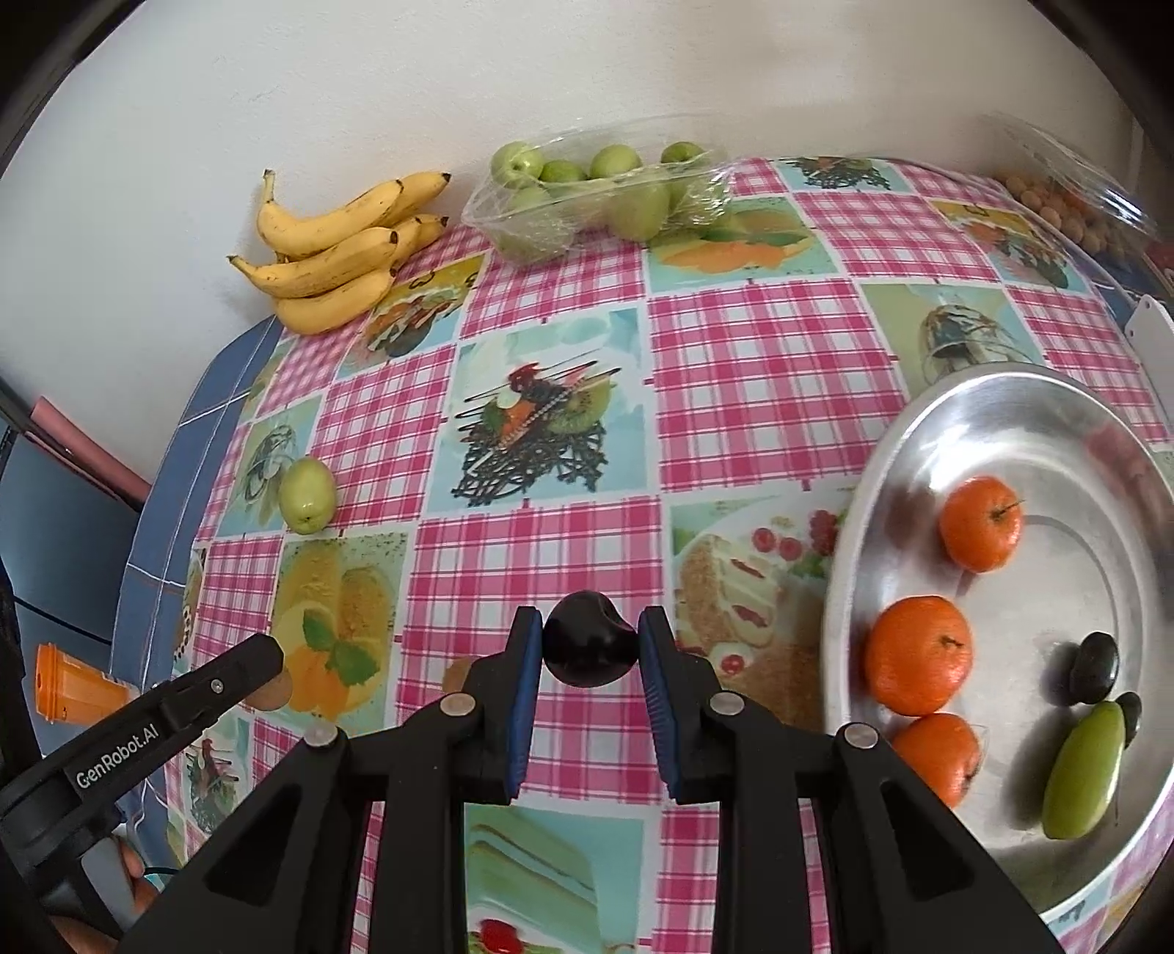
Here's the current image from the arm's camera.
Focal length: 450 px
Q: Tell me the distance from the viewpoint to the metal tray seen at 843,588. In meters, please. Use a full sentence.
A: The metal tray seen at 843,588 has a depth from the camera of 0.120 meters.
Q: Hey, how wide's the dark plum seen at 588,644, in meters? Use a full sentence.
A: Edge to edge, the dark plum seen at 588,644 spans 0.025 meters.
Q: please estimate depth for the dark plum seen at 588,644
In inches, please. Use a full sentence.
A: The z-distance from the camera to the dark plum seen at 588,644 is 4.6 inches.
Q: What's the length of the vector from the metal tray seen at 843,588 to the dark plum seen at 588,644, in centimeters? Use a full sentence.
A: The Euclidean distance from the metal tray seen at 843,588 to the dark plum seen at 588,644 measures 7.9 centimeters.
